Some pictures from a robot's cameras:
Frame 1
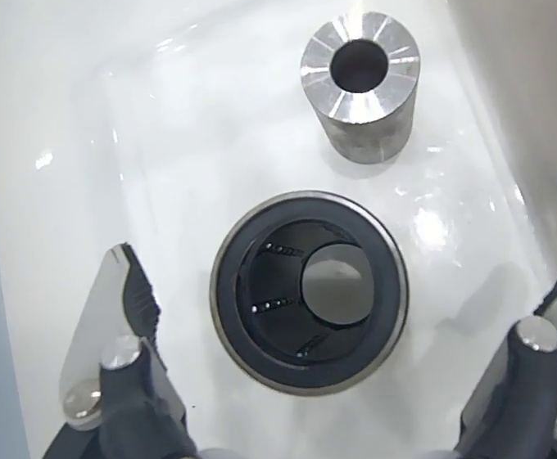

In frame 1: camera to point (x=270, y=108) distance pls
about 7.2 in
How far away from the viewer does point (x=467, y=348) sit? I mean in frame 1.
about 5.8 in
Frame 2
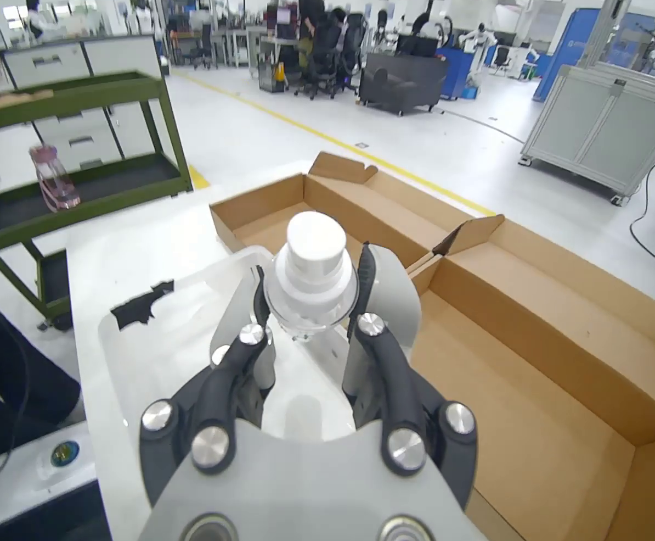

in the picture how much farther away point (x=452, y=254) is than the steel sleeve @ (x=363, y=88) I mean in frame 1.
about 1.0 in
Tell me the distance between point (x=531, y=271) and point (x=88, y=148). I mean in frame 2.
about 81.2 in
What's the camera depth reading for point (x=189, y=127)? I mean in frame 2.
about 103.5 in
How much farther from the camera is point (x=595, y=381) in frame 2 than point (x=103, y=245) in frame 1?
3.1 in
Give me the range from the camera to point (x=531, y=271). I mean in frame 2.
about 17.1 in
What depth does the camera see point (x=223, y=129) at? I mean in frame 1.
about 7.4 in
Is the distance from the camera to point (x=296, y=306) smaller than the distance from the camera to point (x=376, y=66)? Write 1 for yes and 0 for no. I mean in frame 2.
1
